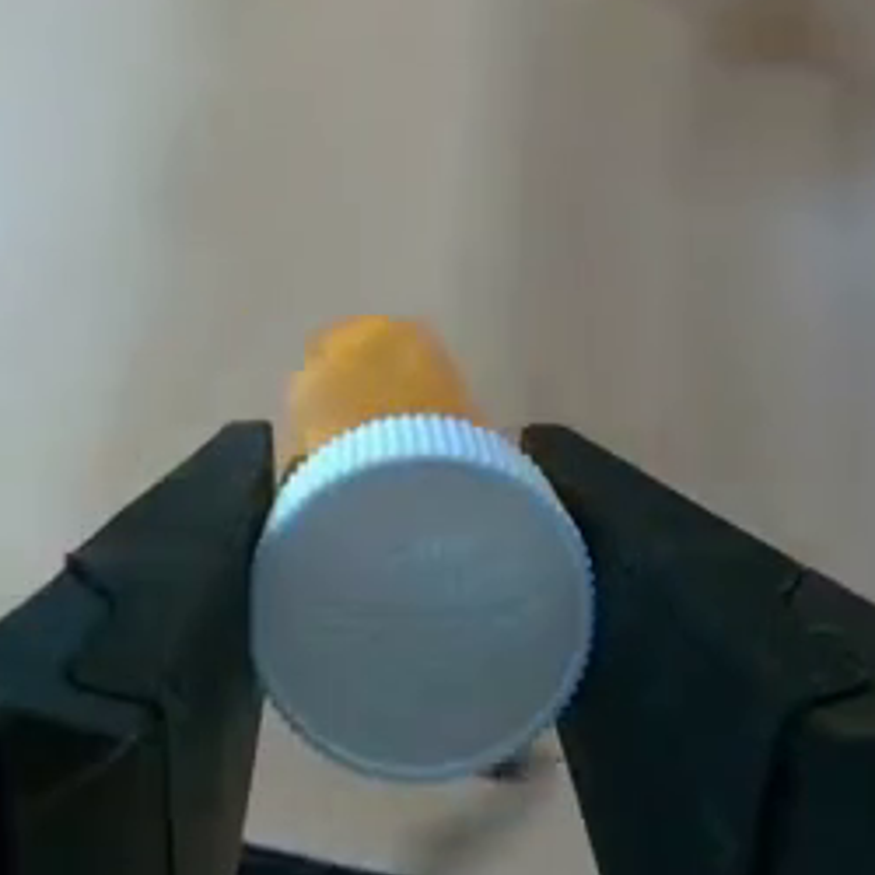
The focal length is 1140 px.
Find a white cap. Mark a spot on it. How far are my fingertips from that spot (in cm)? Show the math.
Where the fingertips would meet: at (418, 481), depth ≈ 11.0 cm
White cap: at (425, 568), depth ≈ 8.6 cm
Forward = object depth − fingertip depth = 8.6 − 11.0 = -2.4 cm
Right of the fingertips ≈ -0.2 cm
Down from the fingertips ≈ 0.3 cm
Straight-line distance = √(forward² + right² + down²) = √((-2.4)² + (-0.2)² + 0.3²) = 2.4 cm
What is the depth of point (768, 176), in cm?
35.6
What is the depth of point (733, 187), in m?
0.359
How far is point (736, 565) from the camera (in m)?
0.075
